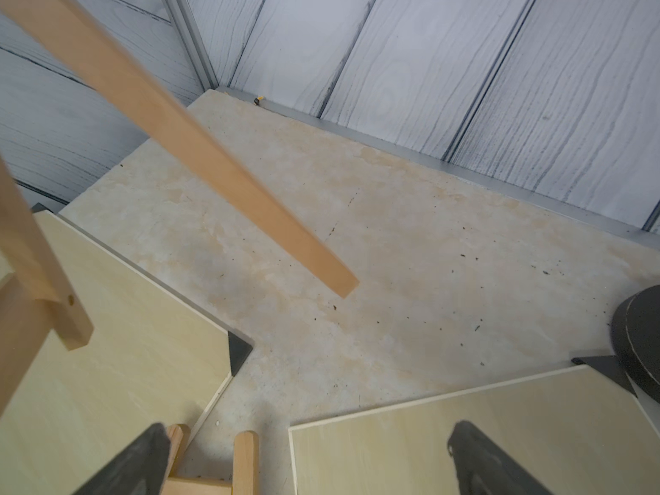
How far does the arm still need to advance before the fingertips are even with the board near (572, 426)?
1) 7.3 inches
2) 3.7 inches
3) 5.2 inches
2
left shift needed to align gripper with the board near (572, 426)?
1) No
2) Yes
1
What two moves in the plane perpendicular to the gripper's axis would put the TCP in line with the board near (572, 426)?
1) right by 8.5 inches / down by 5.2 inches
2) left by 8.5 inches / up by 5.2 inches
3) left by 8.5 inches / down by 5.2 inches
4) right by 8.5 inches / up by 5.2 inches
1
